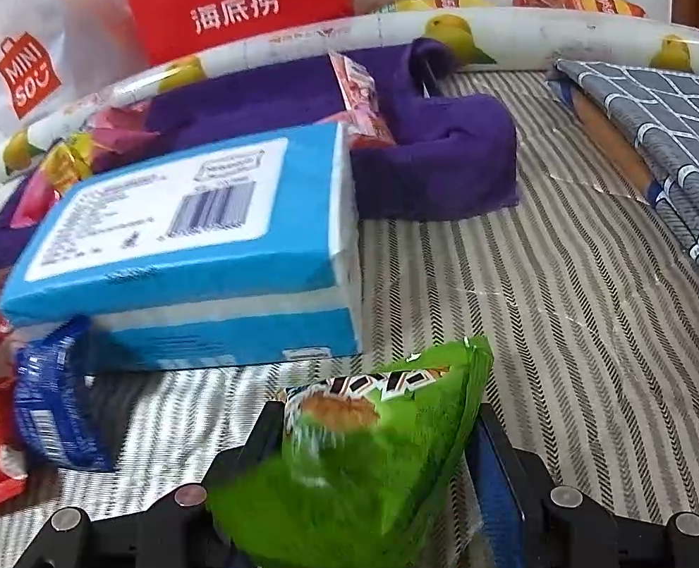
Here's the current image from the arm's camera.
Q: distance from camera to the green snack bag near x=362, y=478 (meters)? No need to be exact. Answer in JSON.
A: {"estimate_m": 0.08}
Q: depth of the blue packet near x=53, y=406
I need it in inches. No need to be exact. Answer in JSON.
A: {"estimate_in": 5}
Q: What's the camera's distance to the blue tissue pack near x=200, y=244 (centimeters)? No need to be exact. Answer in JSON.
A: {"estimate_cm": 13}
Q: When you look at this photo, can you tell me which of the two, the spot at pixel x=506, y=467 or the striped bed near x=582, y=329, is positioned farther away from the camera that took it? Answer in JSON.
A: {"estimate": "striped bed near x=582, y=329"}
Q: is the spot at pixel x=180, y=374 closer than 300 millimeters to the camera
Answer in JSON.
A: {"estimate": true}
